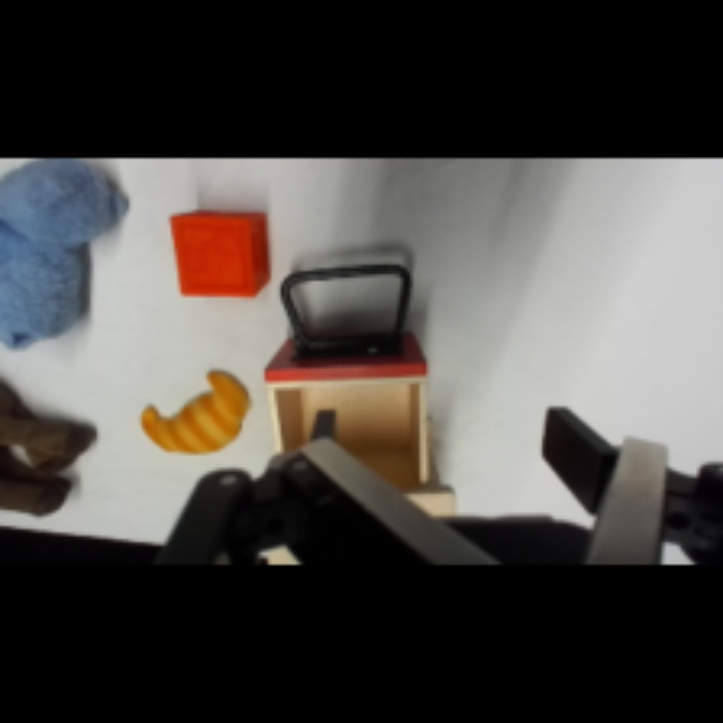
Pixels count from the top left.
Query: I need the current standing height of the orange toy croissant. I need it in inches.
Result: about 1.0 inches
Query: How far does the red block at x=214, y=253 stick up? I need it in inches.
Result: about 2.0 inches
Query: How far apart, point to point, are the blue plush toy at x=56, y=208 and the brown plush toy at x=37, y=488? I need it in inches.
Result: about 11.7 inches
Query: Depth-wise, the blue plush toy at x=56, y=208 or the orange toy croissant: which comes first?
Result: the blue plush toy
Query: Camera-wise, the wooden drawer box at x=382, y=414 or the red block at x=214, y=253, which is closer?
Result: the red block
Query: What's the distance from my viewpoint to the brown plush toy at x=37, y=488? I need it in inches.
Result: about 15.8 inches
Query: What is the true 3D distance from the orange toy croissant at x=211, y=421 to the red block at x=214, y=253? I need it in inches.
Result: about 6.5 inches
